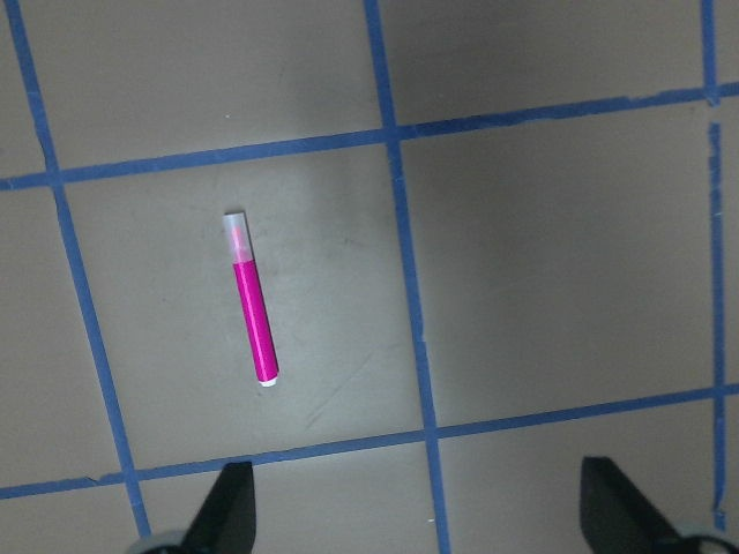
Q: how far sideways is the pen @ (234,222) from the tool tip
1) right by 11 centimetres
2) left by 11 centimetres
A: 2) left by 11 centimetres
Q: What forward distance along the gripper's pointing direction separates the fingertips from the pen?
1) 24 centimetres
2) 47 centimetres
3) 33 centimetres
A: 1) 24 centimetres
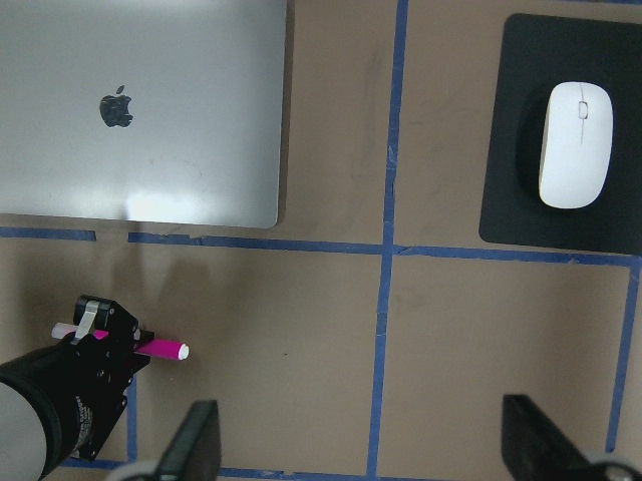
Q: how far sideways is the mouse from the tool tip
1) left by 21 centimetres
2) right by 21 centimetres
A: 2) right by 21 centimetres
Q: What forward distance along the gripper's pointing direction separates the fingertips from the mouse?
1) 55 centimetres
2) 26 centimetres
3) 6 centimetres
4) 12 centimetres
A: 2) 26 centimetres
